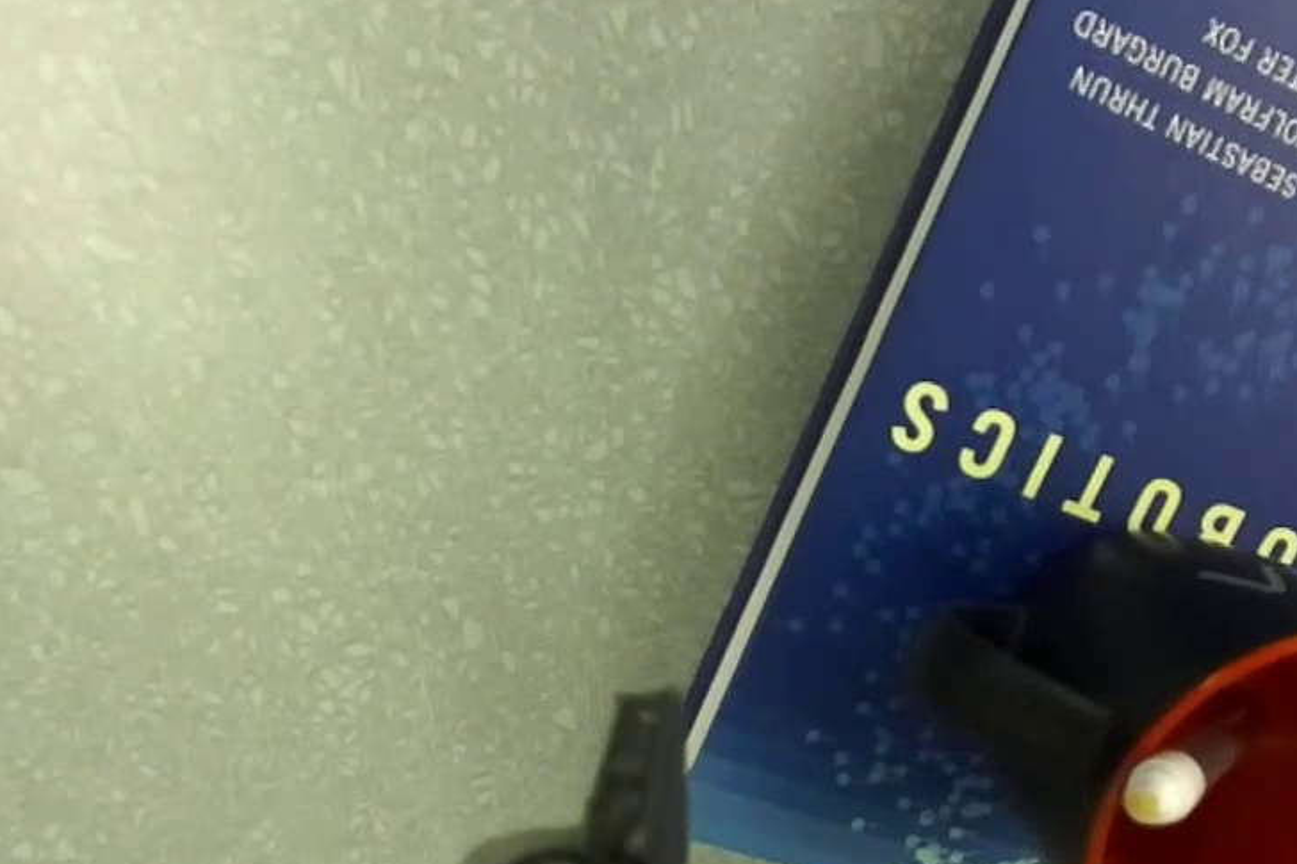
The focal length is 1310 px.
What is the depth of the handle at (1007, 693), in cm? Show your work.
Actual size ≈ 4.2 cm
Endpoints: (939, 615), (1084, 781)
Size in the image = √((1084 − 939)² + (781 − 615)²) = 220 px
Distance from the camera = focal length × actual size ÷ size in the image = 1310 × 4.2 ÷ 220 = 25.0 cm
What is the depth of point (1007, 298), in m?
0.282
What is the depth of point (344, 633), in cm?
32.0
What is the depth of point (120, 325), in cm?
28.8
